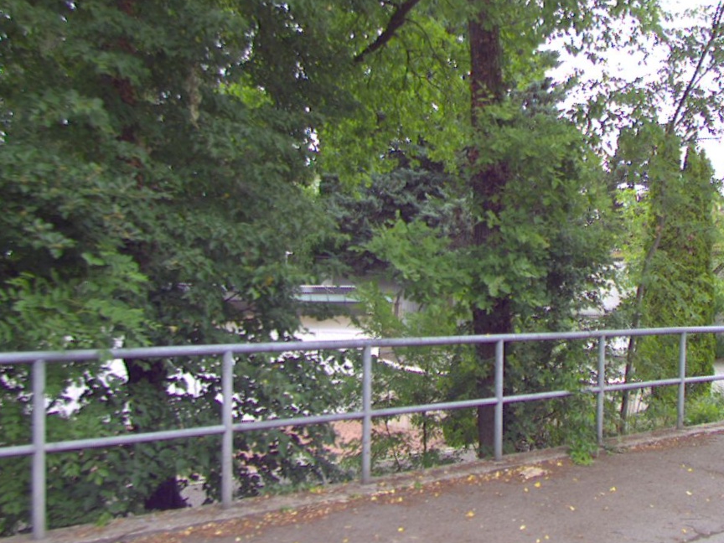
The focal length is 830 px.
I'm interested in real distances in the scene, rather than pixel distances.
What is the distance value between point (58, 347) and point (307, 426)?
1442 cm

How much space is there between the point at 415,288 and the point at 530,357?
1.67 metres

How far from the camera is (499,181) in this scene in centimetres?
777

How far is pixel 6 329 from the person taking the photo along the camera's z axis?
4.84m

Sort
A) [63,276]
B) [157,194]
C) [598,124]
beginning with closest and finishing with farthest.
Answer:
[63,276] → [157,194] → [598,124]

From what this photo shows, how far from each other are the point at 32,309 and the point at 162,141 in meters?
2.37

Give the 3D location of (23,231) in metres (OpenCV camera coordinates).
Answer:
(-1.85, -0.21, 4.66)

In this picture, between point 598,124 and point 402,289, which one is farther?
point 598,124

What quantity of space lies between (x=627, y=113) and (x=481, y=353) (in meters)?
2.47

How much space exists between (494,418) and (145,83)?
427 cm

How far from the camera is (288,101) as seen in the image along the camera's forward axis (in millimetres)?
8334

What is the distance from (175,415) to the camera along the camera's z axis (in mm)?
5725

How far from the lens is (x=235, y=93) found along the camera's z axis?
6922 mm

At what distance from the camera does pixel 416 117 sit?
11481mm

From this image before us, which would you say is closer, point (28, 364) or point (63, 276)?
point (28, 364)

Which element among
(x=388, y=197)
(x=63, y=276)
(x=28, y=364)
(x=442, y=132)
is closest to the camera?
(x=28, y=364)

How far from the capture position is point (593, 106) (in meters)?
7.36

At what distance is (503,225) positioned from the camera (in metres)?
7.04

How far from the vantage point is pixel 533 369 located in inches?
325

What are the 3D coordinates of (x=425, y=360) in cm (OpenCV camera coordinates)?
(76, 101, 980)

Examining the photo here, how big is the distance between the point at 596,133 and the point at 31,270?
4683mm

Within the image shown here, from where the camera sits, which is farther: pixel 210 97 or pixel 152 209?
pixel 210 97

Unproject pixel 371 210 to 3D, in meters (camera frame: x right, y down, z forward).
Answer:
(0.35, -1.99, 28.43)
